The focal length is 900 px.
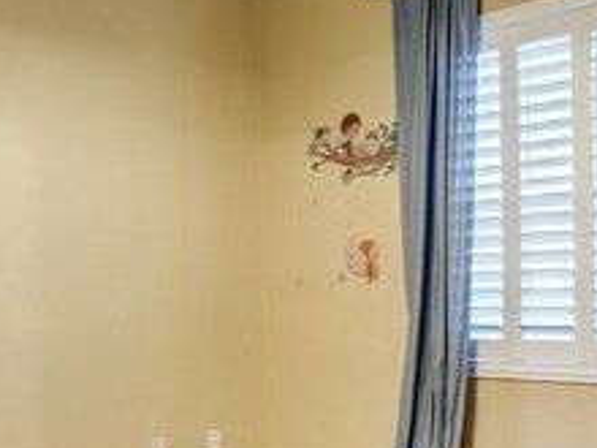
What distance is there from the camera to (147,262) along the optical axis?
476 cm

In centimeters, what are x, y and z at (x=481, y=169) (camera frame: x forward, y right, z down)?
(409, 85, -25)

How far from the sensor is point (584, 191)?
3680 millimetres

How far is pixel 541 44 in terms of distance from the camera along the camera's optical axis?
391cm

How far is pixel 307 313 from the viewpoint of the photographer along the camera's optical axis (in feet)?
16.3

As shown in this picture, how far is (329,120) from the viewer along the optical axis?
192 inches

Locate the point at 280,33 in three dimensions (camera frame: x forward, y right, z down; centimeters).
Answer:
(521, -8, -106)

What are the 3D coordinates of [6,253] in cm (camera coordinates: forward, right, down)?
(430, -129, 15)

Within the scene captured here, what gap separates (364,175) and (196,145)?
95 cm

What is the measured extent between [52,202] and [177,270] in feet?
2.42

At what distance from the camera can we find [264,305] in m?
5.21

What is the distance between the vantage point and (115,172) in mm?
4687

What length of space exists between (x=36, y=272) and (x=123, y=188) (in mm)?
618

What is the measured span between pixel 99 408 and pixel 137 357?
1.04ft

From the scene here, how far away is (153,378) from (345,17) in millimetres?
2130

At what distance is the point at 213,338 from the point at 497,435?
172 cm

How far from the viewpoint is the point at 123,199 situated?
15.4ft

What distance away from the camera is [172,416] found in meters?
4.76

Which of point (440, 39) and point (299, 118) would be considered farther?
point (299, 118)
